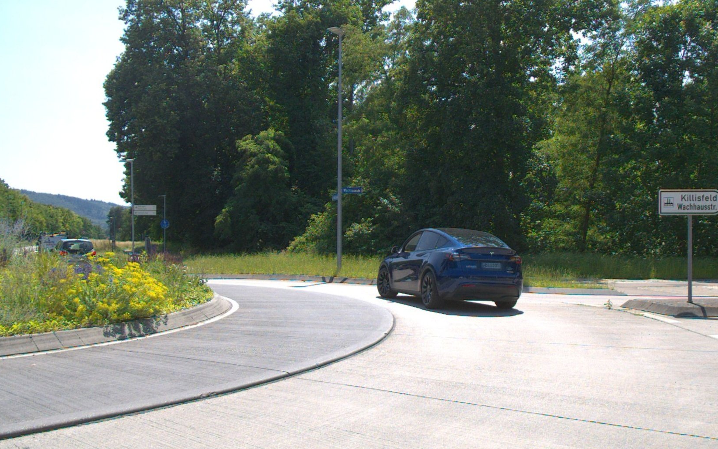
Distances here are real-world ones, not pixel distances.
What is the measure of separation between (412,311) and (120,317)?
18.7 ft

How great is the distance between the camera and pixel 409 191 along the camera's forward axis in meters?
37.6

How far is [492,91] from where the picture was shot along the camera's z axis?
3255cm

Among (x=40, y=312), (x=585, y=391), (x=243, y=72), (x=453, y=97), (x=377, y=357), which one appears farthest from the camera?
(x=243, y=72)

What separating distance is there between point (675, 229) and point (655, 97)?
590 centimetres

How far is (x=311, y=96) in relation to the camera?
57094mm

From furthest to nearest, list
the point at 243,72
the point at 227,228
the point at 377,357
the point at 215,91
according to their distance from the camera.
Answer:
the point at 243,72, the point at 215,91, the point at 227,228, the point at 377,357

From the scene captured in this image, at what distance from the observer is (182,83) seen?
53.2 m

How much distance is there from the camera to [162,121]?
50.8 metres

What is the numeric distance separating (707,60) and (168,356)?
29951 mm

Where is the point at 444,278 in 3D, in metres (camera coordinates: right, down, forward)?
(1.65, 0.99, 13.52)

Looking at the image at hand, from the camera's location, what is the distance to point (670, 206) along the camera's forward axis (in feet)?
47.9

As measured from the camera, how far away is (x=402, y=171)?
4507cm

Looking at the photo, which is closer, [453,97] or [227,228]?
[453,97]

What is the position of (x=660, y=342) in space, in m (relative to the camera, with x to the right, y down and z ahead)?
(4.38, 1.63, 10.06)

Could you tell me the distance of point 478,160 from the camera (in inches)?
1291

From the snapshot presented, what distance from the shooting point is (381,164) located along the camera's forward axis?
4207cm

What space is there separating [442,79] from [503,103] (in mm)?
3654

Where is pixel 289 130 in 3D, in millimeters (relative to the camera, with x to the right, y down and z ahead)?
(-5531, -7172, 56716)

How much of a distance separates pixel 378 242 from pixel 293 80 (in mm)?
24672

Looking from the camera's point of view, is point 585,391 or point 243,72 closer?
point 585,391

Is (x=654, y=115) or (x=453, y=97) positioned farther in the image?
(x=453, y=97)

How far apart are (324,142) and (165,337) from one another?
4402 centimetres
